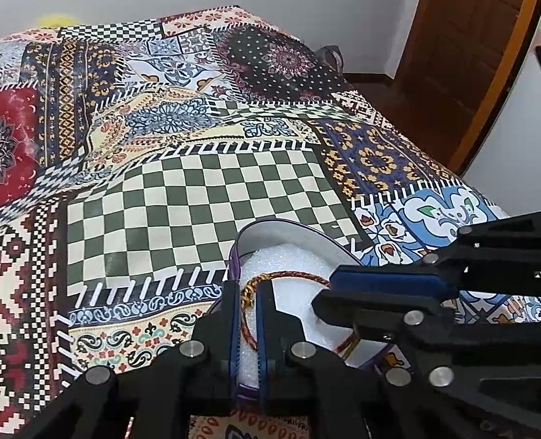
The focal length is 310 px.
Compare the surface at (404, 120) with the surface at (335, 215): which one is closer to the camera?
the surface at (335, 215)

Camera distance of the surface at (405, 9)?
61.6 inches

The surface at (107, 270) or the surface at (295, 166), farther from camera?
the surface at (295, 166)

How far away from the viewer does the surface at (293, 337) sit?
3.6 inches

What's the depth of the surface at (124, 158) in this frame?
9.5 inches

